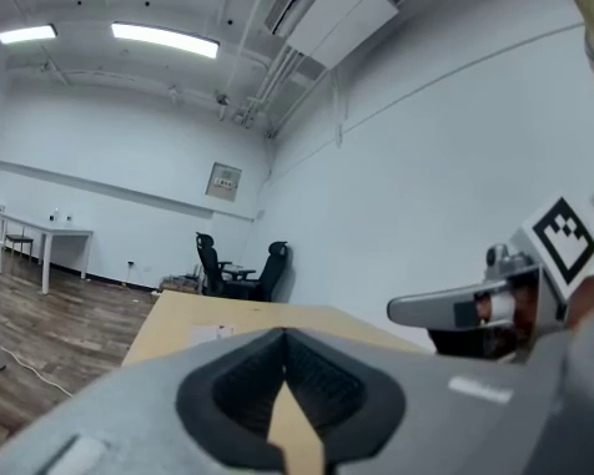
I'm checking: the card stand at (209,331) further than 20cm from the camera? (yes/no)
Yes.
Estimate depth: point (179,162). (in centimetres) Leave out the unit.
231.9
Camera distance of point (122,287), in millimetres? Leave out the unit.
1992
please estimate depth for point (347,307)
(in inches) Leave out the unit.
43.2
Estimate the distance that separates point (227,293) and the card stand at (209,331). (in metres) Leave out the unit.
1.445
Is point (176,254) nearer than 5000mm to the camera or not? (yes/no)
Yes.
